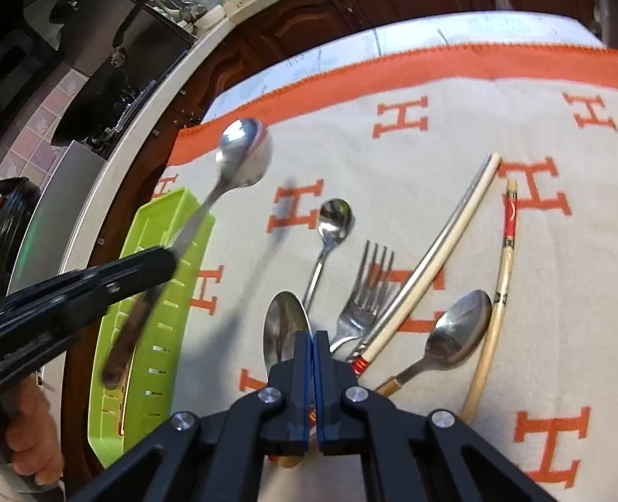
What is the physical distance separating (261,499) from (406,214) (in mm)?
212

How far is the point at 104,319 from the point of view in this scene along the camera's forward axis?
0.816ft

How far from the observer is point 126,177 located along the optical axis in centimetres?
41.4

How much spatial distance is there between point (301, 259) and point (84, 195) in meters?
0.458

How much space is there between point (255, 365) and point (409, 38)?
1.304 feet

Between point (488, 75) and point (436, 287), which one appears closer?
point (436, 287)

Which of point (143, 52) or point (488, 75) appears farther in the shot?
point (143, 52)

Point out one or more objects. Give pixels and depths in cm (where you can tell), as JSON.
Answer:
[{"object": "fork", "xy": [366, 294], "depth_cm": 15.9}, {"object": "small teaspoon", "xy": [332, 230], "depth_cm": 18.6}, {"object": "cream cloth", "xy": [537, 111]}]

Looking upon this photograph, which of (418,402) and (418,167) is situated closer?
(418,402)

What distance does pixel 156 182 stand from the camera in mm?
475

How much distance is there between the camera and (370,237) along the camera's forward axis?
0.174 meters

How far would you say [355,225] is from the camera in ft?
0.601

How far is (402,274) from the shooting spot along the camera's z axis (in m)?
0.153

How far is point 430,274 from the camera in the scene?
14.0 centimetres

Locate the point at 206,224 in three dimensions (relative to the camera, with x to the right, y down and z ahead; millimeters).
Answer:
(-102, -28, 265)

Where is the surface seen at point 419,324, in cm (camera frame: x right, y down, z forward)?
(5.9, 3.9, 13.6)

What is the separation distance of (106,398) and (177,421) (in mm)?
288

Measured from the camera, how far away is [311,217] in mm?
206
